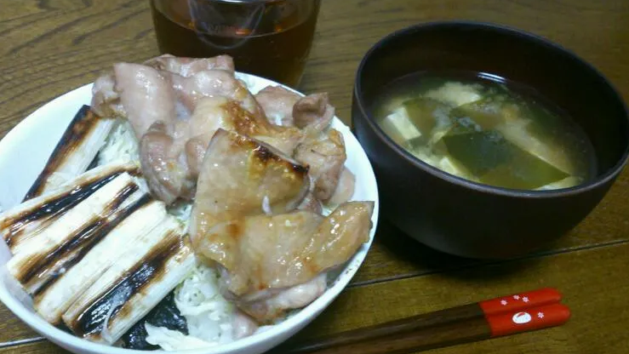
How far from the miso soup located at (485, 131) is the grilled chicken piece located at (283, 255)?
12.7 cm.
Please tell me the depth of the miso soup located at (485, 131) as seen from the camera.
37.1 cm.
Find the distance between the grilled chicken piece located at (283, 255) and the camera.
29.5 cm.
